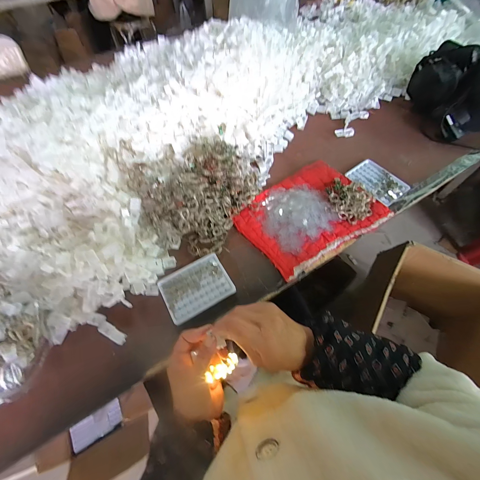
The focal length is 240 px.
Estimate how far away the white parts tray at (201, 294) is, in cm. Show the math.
Edges: (165, 305), (225, 270)
Physical size ≈ 13.8 cm
Apparent size = sqrt((225 - 165)^2 + (305 - 270)^2) = 69 px
Distance from the camera = focal length * physical size / apparent size = 240 * 13.8 / 69 = 48.0 cm
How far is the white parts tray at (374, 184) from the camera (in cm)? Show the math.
Edges: (354, 166), (400, 198)
Physical size ≈ 14.0 cm
Apparent size = sqrt((400 - 354)^2 + (198 - 166)^2) = 56 px
Distance from the camera = focal length * physical size / apparent size = 240 * 14.0 / 56 = 60.0 cm
